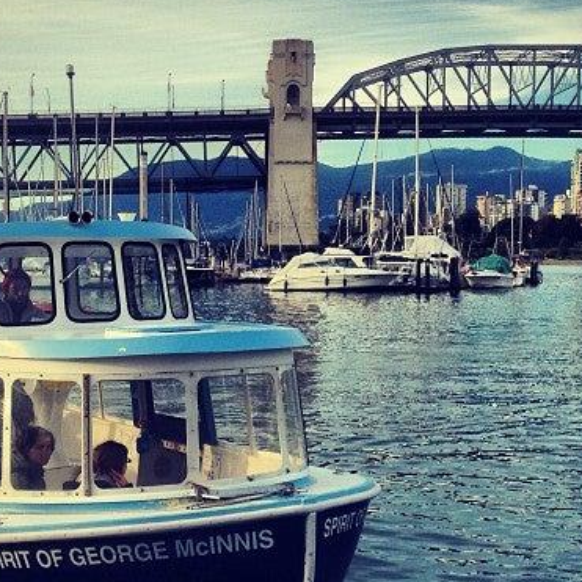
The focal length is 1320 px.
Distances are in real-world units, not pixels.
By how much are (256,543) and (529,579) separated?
6.37 m

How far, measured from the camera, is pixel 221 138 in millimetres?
77906

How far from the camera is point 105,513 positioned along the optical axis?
10.3 meters

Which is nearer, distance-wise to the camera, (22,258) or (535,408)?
(22,258)

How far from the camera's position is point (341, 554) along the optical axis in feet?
36.4

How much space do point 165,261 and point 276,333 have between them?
1.85 m

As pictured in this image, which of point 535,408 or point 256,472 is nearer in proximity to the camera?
point 256,472

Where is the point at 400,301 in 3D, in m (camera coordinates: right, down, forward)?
(6.23, 0.62, 75.09)

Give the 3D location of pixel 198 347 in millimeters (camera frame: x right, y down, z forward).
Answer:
(-736, 450, 10537)

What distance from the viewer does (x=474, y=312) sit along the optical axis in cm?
6511

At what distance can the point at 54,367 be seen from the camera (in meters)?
10.5

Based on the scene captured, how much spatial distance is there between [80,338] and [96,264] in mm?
1471

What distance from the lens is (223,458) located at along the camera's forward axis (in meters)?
11.4

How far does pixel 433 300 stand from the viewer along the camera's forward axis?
76.5m

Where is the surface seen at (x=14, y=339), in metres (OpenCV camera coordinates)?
(-2.30, 0.41, 11.04)

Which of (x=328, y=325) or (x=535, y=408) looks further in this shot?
(x=328, y=325)

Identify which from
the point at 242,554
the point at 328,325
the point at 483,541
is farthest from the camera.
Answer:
the point at 328,325

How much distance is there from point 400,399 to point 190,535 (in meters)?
22.6

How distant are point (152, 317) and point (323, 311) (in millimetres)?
53726

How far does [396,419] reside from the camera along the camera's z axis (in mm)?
29080

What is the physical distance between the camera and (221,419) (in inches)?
444

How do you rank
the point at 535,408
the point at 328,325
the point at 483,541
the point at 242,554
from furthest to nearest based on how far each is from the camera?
the point at 328,325, the point at 535,408, the point at 483,541, the point at 242,554

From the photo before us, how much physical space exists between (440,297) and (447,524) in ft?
202
